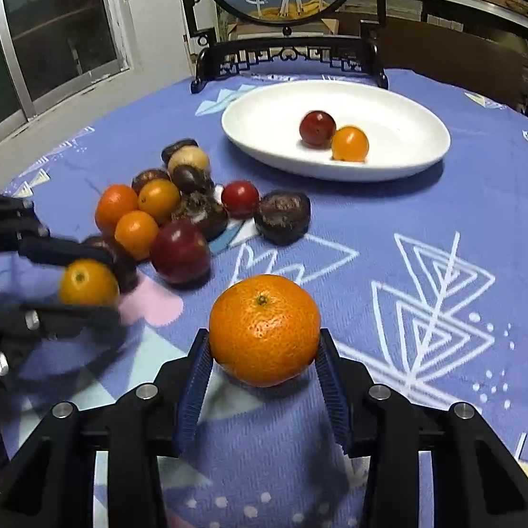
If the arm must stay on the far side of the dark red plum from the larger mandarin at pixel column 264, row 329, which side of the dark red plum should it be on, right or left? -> left
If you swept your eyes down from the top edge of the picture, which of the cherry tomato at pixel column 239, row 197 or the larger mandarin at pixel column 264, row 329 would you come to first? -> the cherry tomato
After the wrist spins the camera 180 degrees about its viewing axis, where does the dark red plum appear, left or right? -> right
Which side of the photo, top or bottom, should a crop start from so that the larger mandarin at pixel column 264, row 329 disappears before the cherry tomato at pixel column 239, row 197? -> bottom
